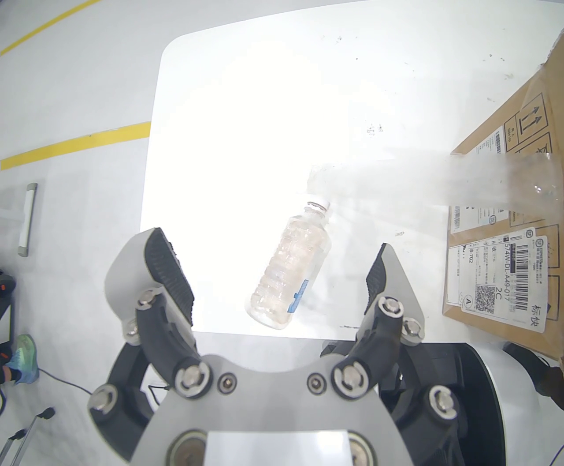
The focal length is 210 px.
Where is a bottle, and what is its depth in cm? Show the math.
Location: (292, 269)
Edges: (264, 324), (326, 201)
Size in the image = √((326 − 264)² + (324 − 201)²) = 138 px
Actual size ≈ 17.7 cm
Distance from the camera = focal length × actual size ÷ size in the image = 210 × 17.7 ÷ 138 = 26.9 cm
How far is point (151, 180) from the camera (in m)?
0.388
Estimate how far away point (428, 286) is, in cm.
28.1
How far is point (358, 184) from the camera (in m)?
0.319
